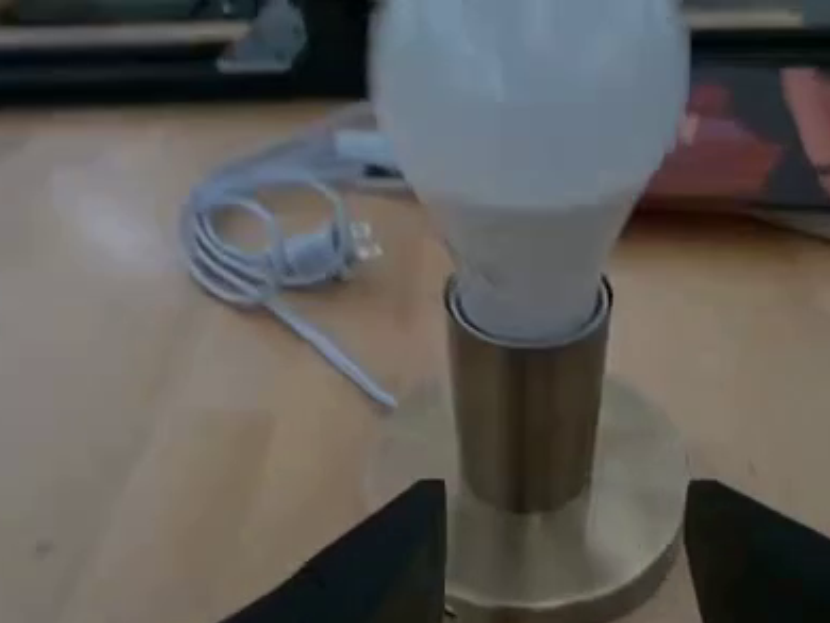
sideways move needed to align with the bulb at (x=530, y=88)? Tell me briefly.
Something like 0.005 metres left.
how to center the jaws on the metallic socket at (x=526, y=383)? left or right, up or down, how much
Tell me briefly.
Just 0.004 metres left and 0.001 metres up.
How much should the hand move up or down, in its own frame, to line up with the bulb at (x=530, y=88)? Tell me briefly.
Approximately 0.063 metres up.
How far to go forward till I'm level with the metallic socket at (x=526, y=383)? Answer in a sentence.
That'd be 0.057 metres.
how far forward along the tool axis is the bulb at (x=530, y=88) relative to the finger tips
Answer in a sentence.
I'd say 0.026 metres.
